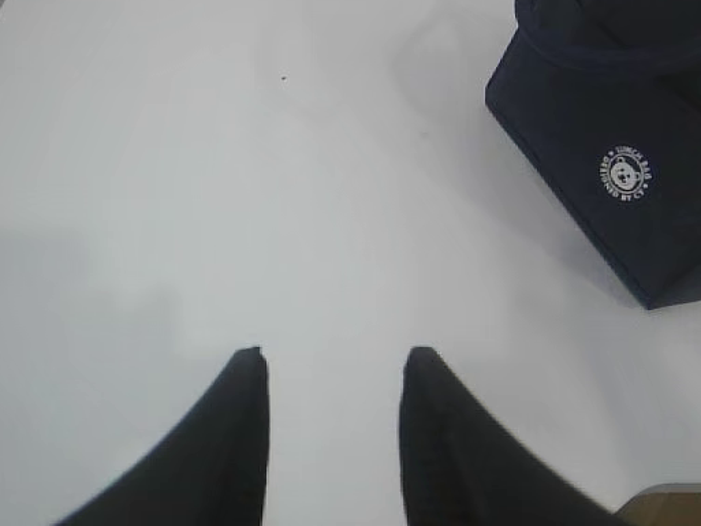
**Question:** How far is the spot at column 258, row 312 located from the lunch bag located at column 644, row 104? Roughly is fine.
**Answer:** roughly 254 mm

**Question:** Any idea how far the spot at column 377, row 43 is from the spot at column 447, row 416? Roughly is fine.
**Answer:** roughly 524 mm

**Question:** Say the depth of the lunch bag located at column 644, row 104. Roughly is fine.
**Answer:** roughly 391 mm

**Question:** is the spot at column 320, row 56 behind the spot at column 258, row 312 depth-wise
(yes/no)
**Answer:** yes

